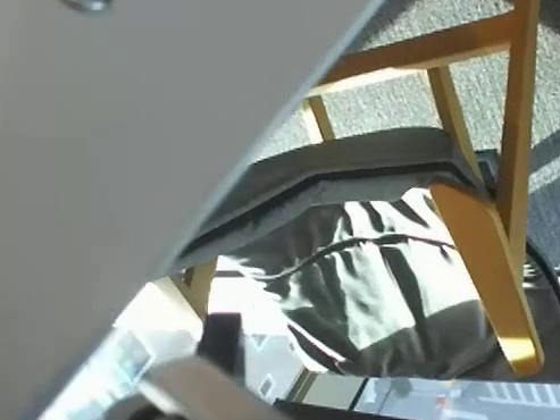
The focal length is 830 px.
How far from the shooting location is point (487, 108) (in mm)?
1663

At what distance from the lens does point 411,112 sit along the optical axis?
5.677ft

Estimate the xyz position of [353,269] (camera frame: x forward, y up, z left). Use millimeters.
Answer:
(1623, -117, -145)

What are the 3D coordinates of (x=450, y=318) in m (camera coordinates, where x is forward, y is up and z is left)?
(1.573, -0.207, -0.325)

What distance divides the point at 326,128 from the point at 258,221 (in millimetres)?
771

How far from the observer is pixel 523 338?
1206 millimetres

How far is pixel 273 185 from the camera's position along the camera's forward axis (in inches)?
37.83

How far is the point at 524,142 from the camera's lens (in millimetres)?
1270

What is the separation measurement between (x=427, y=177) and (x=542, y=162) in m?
0.651

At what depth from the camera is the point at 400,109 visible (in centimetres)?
173.3

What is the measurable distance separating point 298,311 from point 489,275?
0.676 meters

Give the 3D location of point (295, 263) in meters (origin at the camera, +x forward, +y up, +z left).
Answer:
(1.689, -0.110, -0.033)

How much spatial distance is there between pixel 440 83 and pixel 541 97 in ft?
0.826

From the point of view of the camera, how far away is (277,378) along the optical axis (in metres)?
2.051

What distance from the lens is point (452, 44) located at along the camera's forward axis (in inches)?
55.94

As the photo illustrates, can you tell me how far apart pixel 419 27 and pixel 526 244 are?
1.711ft

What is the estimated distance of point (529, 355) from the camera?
48.00 inches
